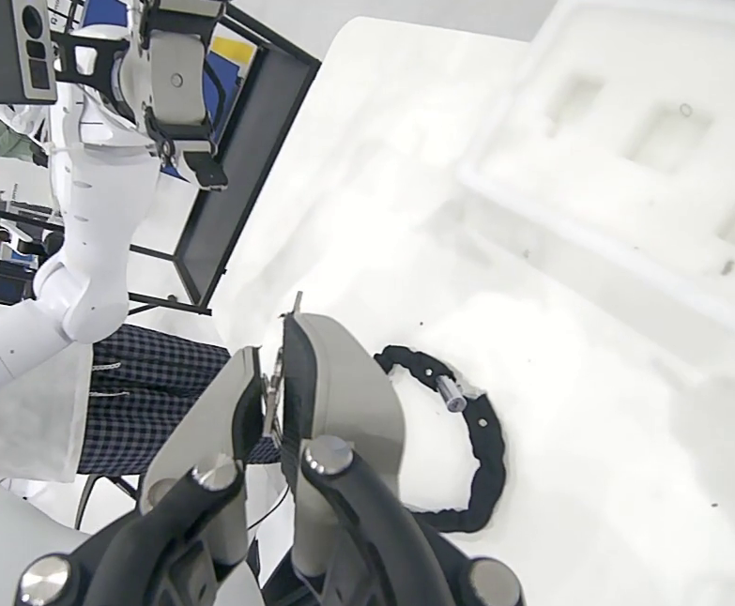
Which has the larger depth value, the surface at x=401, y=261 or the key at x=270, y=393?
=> It's the surface at x=401, y=261.
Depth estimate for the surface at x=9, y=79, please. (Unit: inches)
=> I'd estimate 10.1 in.
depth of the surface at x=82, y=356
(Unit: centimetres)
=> Somewhere near 86.3 cm.
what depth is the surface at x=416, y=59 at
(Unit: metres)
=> About 0.651 m.
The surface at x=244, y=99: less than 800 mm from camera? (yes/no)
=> no
